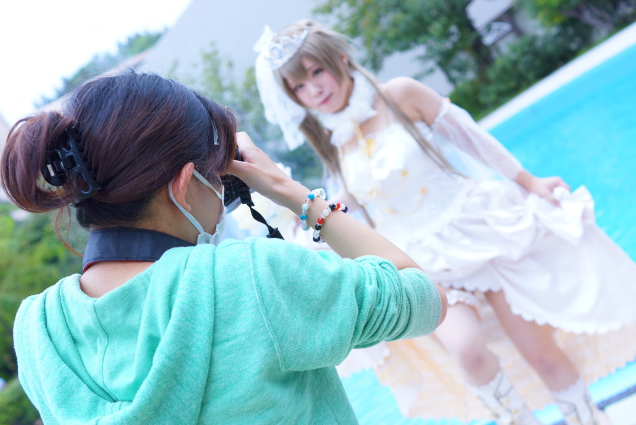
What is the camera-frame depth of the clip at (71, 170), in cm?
110.0
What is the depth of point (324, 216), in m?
1.19
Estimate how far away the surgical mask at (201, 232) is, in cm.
117.5
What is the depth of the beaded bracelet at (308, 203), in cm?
121.5
